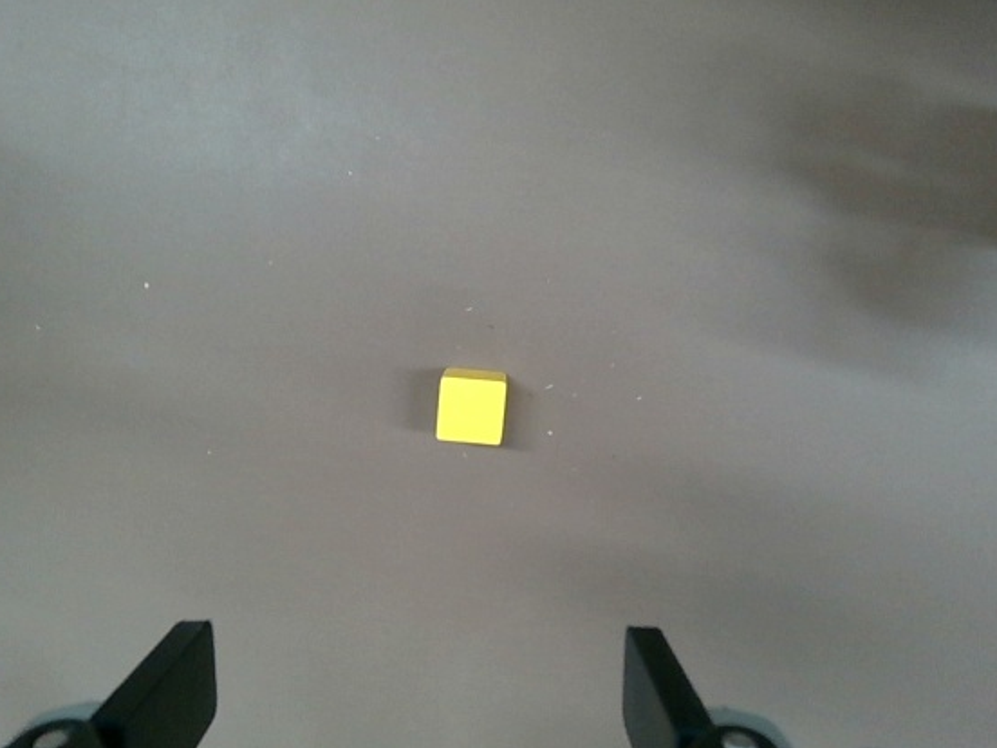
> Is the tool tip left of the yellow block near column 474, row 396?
yes
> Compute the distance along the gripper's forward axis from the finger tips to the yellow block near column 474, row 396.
approx. 36.3 centimeters
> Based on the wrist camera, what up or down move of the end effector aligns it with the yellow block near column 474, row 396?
up 1.3 centimeters
